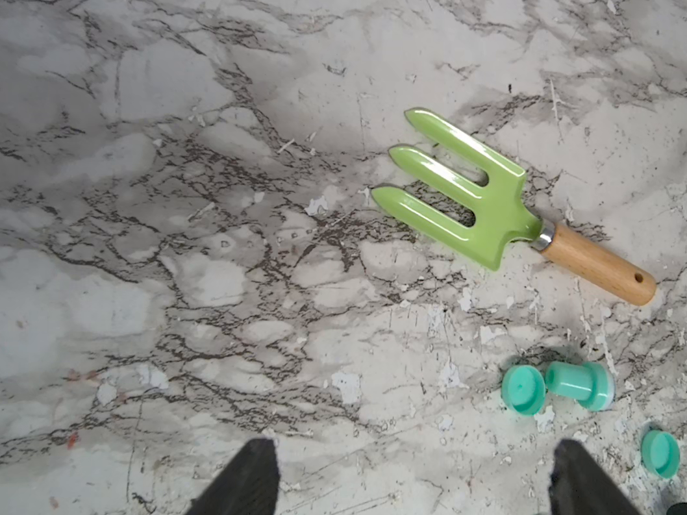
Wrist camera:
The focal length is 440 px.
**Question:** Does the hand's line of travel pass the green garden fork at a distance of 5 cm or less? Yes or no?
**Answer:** No

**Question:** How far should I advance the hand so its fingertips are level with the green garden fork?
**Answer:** 17.9 cm

